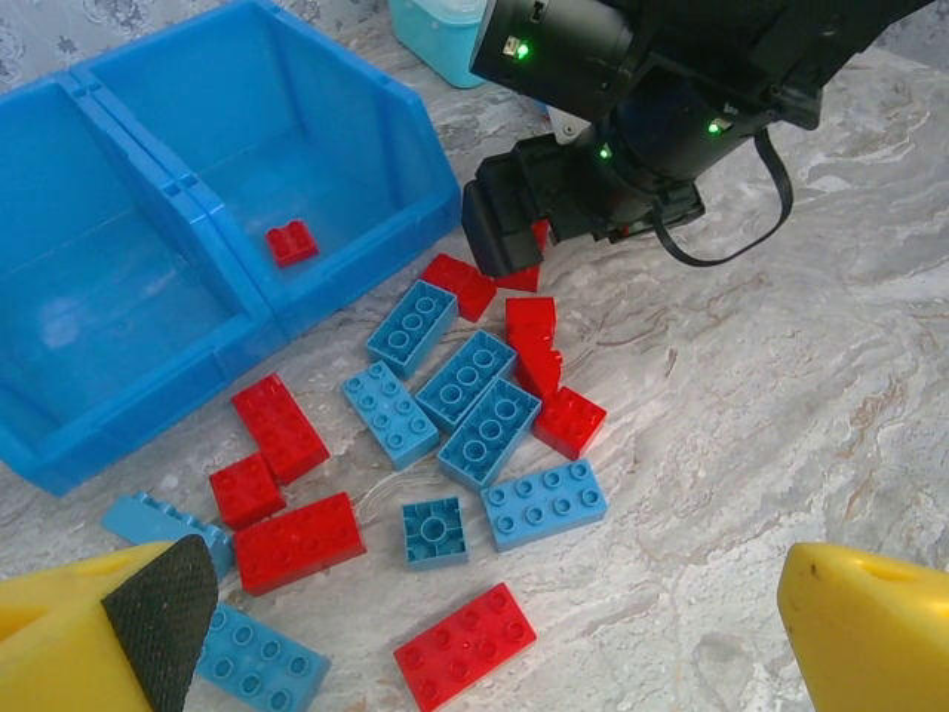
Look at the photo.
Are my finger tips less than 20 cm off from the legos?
No.
